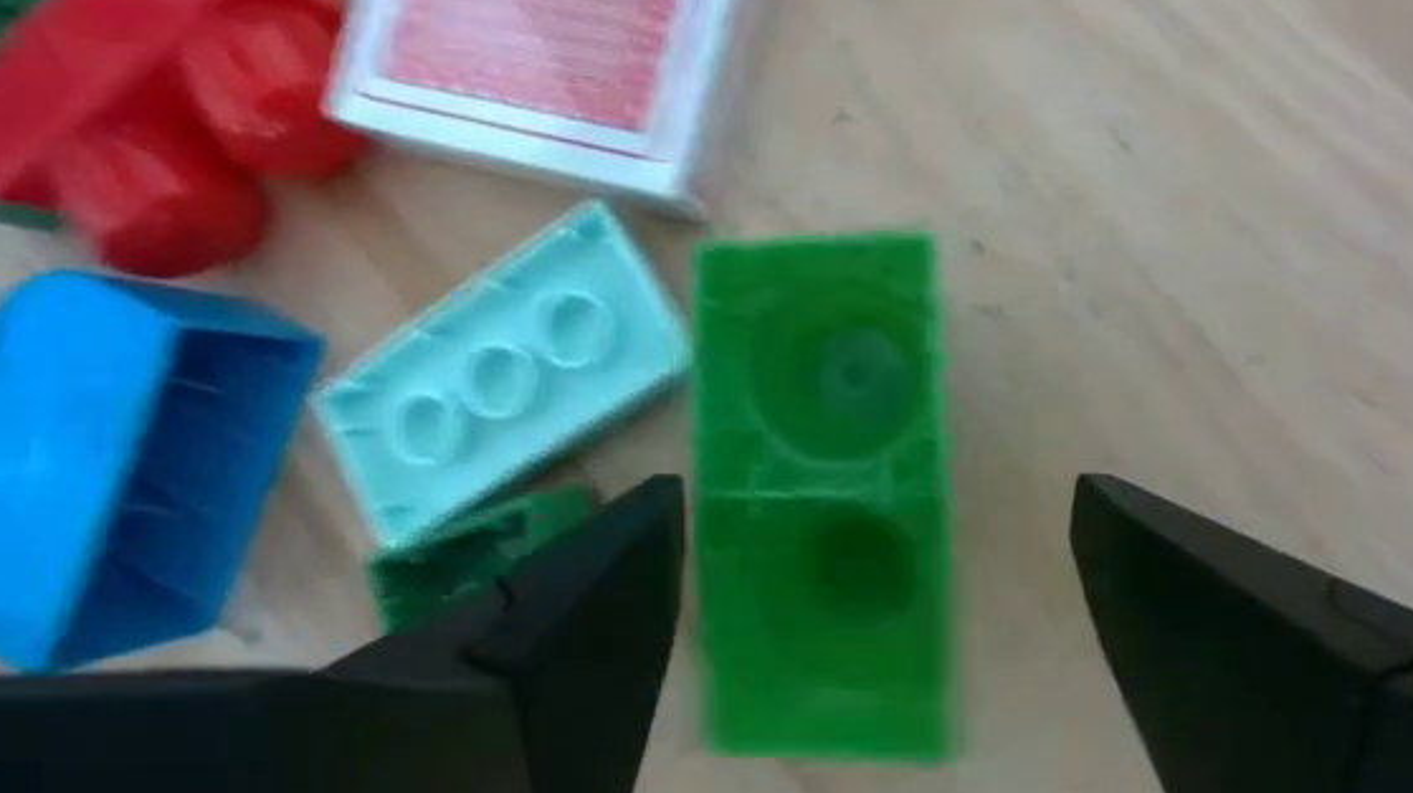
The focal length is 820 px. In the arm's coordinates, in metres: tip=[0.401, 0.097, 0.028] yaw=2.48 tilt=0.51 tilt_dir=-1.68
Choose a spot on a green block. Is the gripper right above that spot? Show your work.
Green block: at (821, 439)
Where the gripper would land: (877, 507)
Gap right in the picture ≈ -0.005 m
Gap up in the picture ≈ 0.010 m
Picture right, in the arm's axes = (cos(yaw), sin(yaw)) = (cos(2.48), sin(2.48)) = (-0.789, 0.614)
Picture up, in the arm's axes = (-sin(yaw), cos(yaw)) = (-0.614, -0.789)
Move = gap right × picture right + gap up × picture up = -0.005 × (-0.789, 0.614) + 0.010 × (-0.614, -0.789) = (-0.002, -0.011) m
New position = tip + move = (0.401, 0.097) + (-0.002, -0.011) = (0.399, 0.086) m
Length of the move = √((-0.002)² + (-0.011)²) = 0.011 m
Lined up (within 0.02 m)? 0.011 < 0.02, so yes
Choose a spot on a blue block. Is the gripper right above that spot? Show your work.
Blue block: at (145, 376)
Where the gripper would land: (877, 507)
Gap right in the picture ≈ -0.116 m
Gap up in the picture ≈ 0.019 m
Picture right, in the arm's axes = (cos(yaw), sin(yaw)) = (cos(2.48), sin(2.48)) = (-0.789, 0.614)
Picture up, in the arm's axes = (-sin(yaw), cos(yaw)) = (-0.614, -0.789)
Move = gap right × picture right + gap up × picture up = -0.116 × (-0.789, 0.614) + 0.019 × (-0.614, -0.789) = (0.080, -0.086) m
New position = tip + move = (0.401, 0.097) + (0.080, -0.086) = (0.481, 0.011) m
Length of the move = √(0.080² + (-0.086)²) = 0.117 m
Lined up (within 0.02 m)? 0.117 ≥ 0.02, so no
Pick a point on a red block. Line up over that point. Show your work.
Red block: at (155, 74)
Where the gripper would land: (877, 507)
Gap right in the picture ≈ -0.120 m
Gap up in the picture ≈ 0.070 m
Picture right, in the arm's axes = (cos(yaw), sin(yaw)) = (cos(2.48), sin(2.48)) = (-0.789, 0.614)
Picture up, in the arm's axes = (-sin(yaw), cos(yaw)) = (-0.614, -0.789)
Move = gap right × picture right + gap up × picture up = -0.120 × (-0.789, 0.614) + 0.070 × (-0.614, -0.789) = (0.052, -0.129) m
New position = tip + move = (0.401, 0.097) + (0.052, -0.129) = (0.453, -0.032) m
Length of the move = √(0.052² + (-0.129)²) = 0.139 m
Lined up to begin with (within 0.02 m)? 0.139 ≥ 0.02, so no
